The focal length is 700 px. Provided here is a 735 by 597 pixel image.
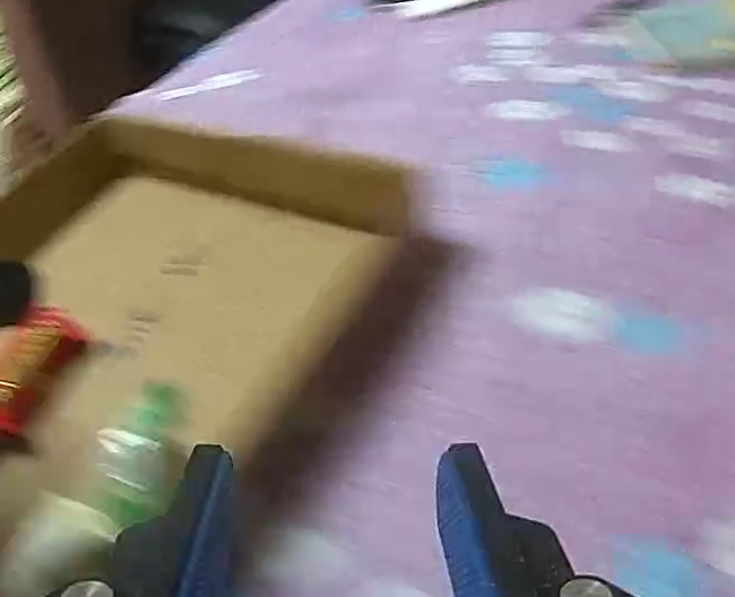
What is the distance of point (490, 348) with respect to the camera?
0.790 ft

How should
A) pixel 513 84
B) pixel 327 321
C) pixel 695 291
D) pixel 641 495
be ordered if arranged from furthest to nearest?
pixel 513 84 → pixel 695 291 → pixel 327 321 → pixel 641 495

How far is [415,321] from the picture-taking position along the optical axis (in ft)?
0.843

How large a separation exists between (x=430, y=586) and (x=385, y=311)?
0.110 m

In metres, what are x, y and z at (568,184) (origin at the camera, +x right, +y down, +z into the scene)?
(0.089, -0.050, 0.295)

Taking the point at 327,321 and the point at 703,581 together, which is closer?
the point at 703,581

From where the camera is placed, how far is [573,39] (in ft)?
1.311

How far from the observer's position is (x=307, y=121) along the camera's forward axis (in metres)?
0.370

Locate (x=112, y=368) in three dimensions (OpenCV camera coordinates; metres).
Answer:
(-0.101, 0.028, 0.263)

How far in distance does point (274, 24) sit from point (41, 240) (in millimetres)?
254

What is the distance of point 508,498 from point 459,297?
0.086 m

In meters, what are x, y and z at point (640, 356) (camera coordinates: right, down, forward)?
(0.093, 0.020, 0.225)

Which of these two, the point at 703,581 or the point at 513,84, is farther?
the point at 513,84

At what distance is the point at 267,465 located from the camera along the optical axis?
22.2 cm

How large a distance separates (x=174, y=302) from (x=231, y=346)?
0.041 m

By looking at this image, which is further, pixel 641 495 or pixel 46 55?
pixel 46 55

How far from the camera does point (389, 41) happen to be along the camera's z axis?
43.4cm

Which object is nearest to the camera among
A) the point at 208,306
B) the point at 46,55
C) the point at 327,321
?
the point at 327,321

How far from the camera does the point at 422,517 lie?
0.658 ft

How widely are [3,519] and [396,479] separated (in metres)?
0.141

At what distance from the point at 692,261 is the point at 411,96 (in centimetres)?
18.9

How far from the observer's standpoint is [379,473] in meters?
0.214

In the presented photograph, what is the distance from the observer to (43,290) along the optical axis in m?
0.308
